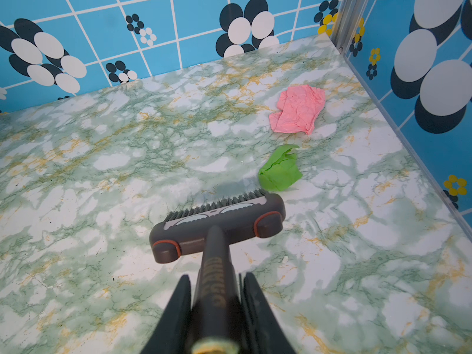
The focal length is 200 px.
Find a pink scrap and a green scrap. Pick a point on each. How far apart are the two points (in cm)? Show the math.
Pink scrap: pixel (301, 102), depth: about 37.9 cm
Green scrap: pixel (279, 173), depth: about 33.2 cm
Gap across the image: about 13.9 cm
Depth gap = 37.9 - 33.2 = 4.7 cm
Distance = sqrt(gap across the image^2 + depth gap^2) = sqrt(13.9^2 + 4.7^2) = 14.7 cm
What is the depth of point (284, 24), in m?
0.480
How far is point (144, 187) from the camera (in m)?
0.386
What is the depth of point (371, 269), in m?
0.267
